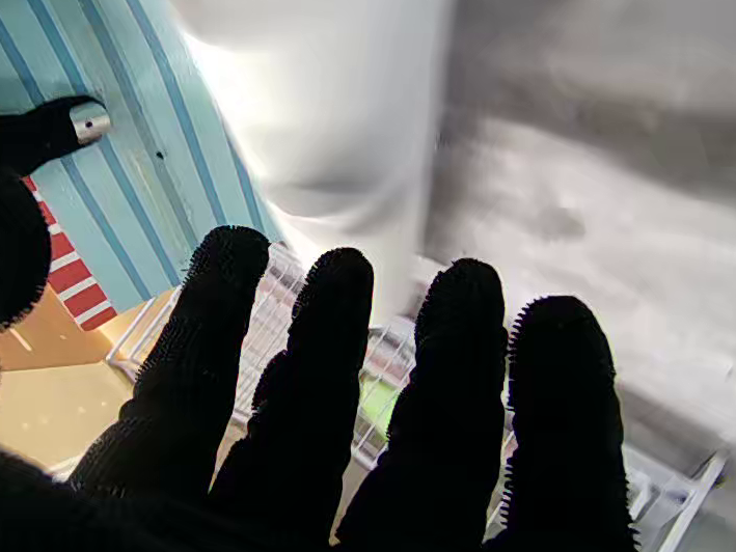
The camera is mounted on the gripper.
What's the distance from my viewpoint to pixel column 45, row 113?
Answer: 0.200 m
Figure out whether pixel column 731, row 6 or pixel column 62, row 422 is nearer the camera.
Answer: pixel column 731, row 6
I'm trying to figure out if pixel column 440, row 147 or pixel column 634, row 184 is closer to the camera. Which?
Answer: pixel column 634, row 184
Which is closest to the camera between pixel column 33, row 418 and pixel column 671, row 197?
Answer: pixel column 671, row 197
In the actual world, pixel column 731, row 6 is how far from pixel column 440, row 147?
Answer: 0.098 m
What's the distance between pixel column 671, row 197 and pixel column 45, row 113?
Answer: 0.207 m
